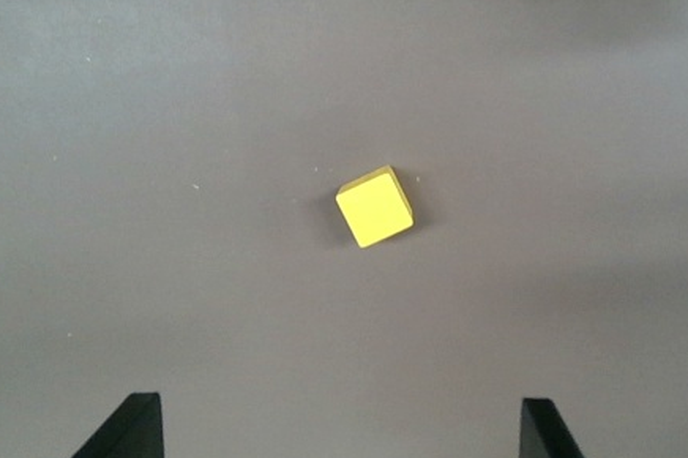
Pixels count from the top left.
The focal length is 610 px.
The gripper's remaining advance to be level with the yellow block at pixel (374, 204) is 13 in.
